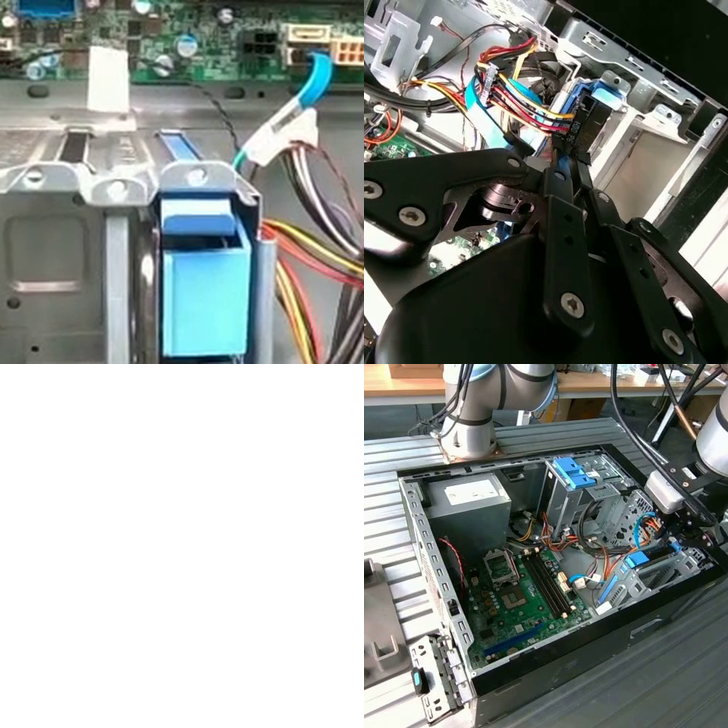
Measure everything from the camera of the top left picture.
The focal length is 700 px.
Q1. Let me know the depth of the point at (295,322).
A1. Roughly 268 millimeters

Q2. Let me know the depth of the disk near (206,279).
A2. Roughly 168 millimeters

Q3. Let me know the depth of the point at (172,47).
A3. Roughly 295 millimeters

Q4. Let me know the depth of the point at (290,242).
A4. Roughly 274 millimeters

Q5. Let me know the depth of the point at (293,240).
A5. Roughly 274 millimeters

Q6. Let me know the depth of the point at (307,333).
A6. Roughly 267 millimeters

